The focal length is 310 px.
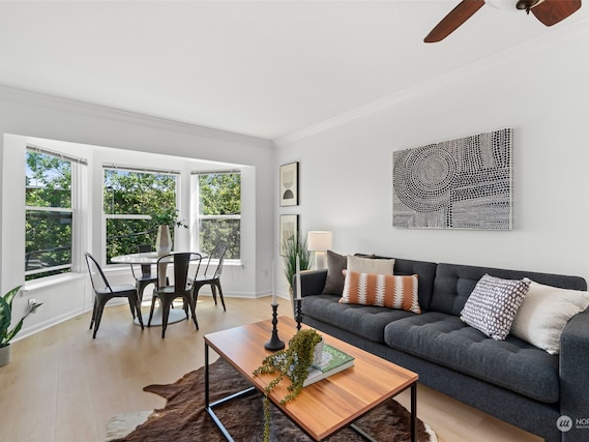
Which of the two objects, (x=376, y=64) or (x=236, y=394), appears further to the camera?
(x=376, y=64)

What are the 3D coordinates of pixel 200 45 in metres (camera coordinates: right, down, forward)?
(-0.71, -1.33, 2.32)

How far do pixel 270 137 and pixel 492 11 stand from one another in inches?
134

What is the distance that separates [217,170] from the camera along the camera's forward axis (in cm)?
516

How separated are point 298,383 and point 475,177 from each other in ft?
7.28

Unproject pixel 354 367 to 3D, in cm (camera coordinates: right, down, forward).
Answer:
(31, 77, 158)

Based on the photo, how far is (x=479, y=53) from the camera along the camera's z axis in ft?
7.92

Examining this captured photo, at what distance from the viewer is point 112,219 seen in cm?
454

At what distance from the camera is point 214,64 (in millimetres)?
2613

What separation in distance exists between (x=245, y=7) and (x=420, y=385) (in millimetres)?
2902

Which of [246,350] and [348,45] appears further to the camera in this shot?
[348,45]

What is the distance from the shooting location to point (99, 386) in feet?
7.61

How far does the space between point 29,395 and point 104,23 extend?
2623mm

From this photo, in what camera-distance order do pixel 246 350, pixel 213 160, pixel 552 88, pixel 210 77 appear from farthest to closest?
pixel 213 160 > pixel 210 77 > pixel 552 88 > pixel 246 350

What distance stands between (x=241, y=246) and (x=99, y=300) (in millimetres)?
2207

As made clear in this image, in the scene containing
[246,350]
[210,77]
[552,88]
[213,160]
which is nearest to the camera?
[246,350]

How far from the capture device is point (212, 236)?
5.21 meters

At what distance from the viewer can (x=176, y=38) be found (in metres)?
2.25

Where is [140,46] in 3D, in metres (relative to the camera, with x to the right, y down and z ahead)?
(-1.16, -1.32, 2.33)

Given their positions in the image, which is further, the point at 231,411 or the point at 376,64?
the point at 376,64

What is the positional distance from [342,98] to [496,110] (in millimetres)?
1495

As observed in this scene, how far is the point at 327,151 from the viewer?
4130mm

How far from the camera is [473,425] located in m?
1.82
